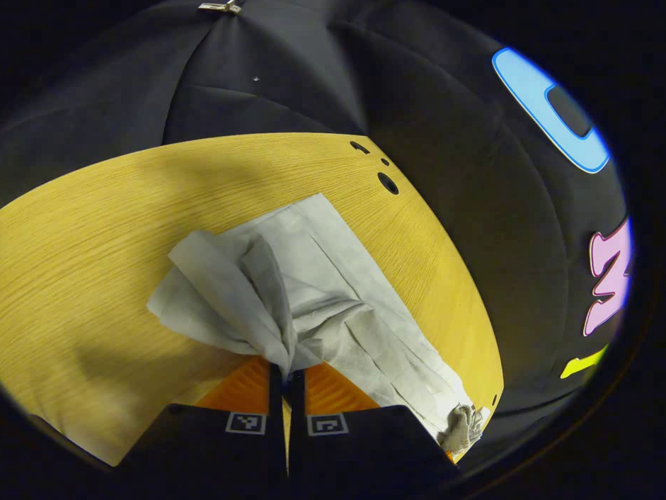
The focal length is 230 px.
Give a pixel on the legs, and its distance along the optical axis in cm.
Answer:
(376, 329), 16.9 cm

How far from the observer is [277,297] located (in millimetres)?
129

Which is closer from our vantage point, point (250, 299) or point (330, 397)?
point (330, 397)

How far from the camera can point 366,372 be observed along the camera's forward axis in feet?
0.49

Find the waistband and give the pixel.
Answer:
[462, 427]

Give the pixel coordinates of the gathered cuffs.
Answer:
[234, 280]

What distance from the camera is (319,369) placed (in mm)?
105

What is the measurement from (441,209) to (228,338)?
467 millimetres

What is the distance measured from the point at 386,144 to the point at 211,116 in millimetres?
361

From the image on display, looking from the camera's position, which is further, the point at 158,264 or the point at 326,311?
the point at 326,311

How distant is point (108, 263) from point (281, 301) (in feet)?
0.37

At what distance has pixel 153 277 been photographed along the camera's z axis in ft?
0.34

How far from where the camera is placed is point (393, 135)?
40.4 cm

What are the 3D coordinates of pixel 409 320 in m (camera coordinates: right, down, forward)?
(0.082, 0.081, 0.216)

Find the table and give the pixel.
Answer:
(86, 265)

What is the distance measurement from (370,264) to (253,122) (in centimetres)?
37.7

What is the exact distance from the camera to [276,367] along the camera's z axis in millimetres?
99

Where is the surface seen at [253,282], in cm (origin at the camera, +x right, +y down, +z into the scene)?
(-4.8, 2.2, 12.9)

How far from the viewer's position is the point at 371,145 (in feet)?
1.41

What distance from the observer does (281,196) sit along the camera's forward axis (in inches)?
7.83
